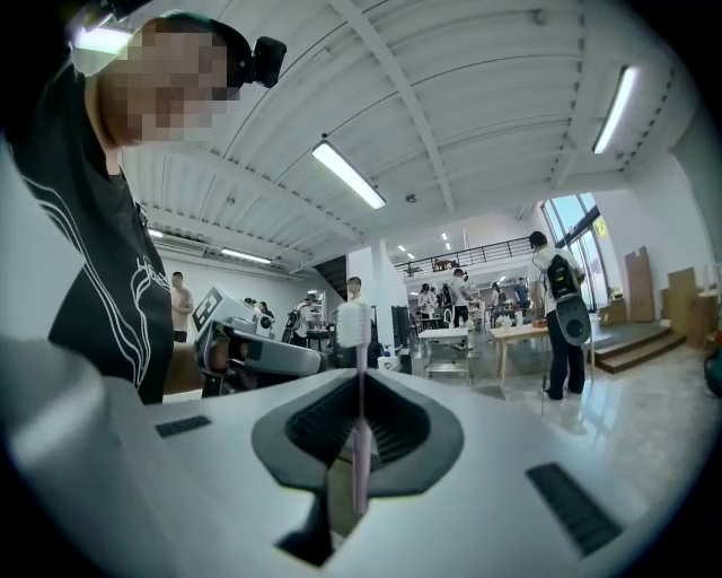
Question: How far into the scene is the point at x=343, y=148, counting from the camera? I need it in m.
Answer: Around 1.48 metres

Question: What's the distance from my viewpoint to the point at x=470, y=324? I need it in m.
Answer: Around 2.38 metres

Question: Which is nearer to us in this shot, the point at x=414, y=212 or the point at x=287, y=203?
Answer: The point at x=287, y=203

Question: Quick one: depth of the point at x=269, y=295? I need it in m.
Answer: Around 4.16 metres

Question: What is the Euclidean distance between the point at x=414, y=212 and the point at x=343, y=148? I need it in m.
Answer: Around 1.64 metres

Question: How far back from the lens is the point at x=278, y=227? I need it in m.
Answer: Around 2.81 metres

